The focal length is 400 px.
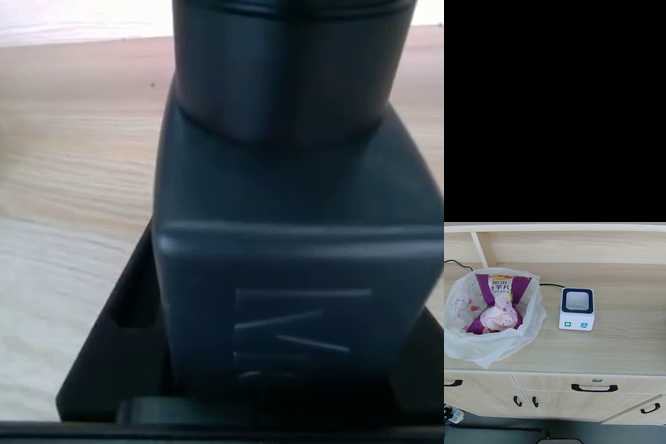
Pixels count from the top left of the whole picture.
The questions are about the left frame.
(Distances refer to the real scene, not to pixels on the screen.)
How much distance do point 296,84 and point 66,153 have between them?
31.1 cm

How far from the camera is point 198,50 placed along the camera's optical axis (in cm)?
5.8

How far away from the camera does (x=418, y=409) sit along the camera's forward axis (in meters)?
0.067

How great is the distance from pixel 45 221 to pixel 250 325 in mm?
242

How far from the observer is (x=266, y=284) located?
5.5cm

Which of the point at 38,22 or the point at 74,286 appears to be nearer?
the point at 74,286

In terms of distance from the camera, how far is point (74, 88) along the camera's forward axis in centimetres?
43.3

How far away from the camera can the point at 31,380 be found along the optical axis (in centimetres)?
18.6

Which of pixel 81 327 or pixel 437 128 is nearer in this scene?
pixel 81 327

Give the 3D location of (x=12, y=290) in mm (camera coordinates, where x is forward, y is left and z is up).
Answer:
(229, 118, -39)

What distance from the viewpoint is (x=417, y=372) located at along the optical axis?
7.2 centimetres

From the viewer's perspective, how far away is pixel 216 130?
0.210 ft

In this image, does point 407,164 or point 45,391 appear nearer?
point 407,164

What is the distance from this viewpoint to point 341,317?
60mm

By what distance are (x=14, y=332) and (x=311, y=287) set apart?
0.651 feet

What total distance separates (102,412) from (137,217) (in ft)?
0.652

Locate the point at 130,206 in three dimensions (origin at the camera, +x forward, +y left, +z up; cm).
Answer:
(26.7, 6.0, 1.0)
